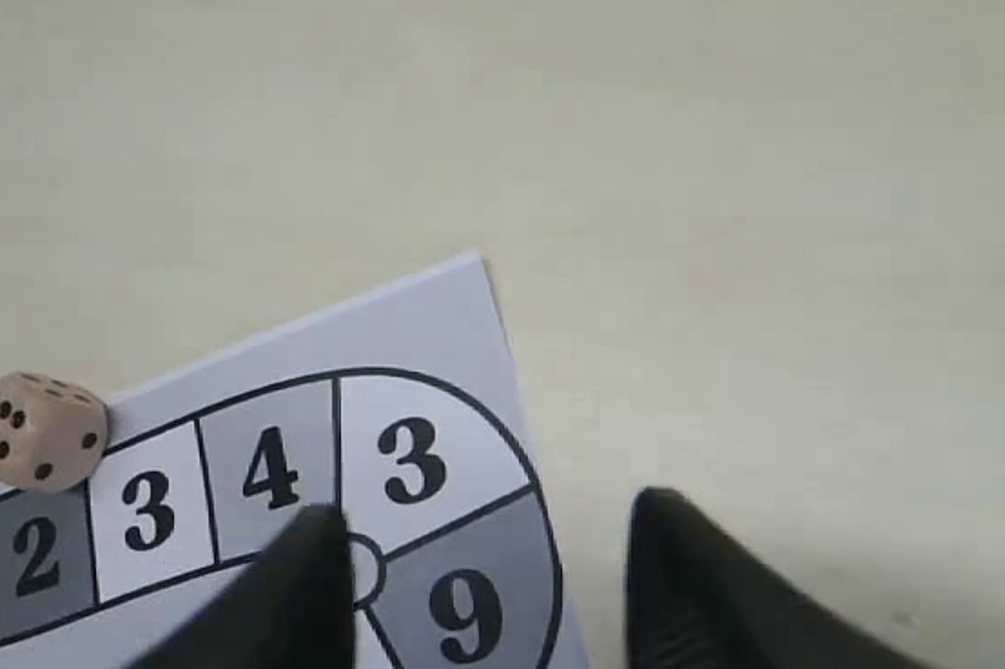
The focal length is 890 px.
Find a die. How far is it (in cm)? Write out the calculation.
Pixel: (39, 426)
Opposite edges: (18, 486), (54, 379)
Size in the image = sqrt((54 - 18)**2 + (486 - 379)**2) = 113 px
Physical size ~ 3.3 cm
Distance from the camera = focal length * physical size / size in the image = 890 * 3.3 / 113 = 26.0 cm
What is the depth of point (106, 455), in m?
0.29
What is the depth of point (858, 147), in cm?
21.1
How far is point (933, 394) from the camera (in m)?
0.20
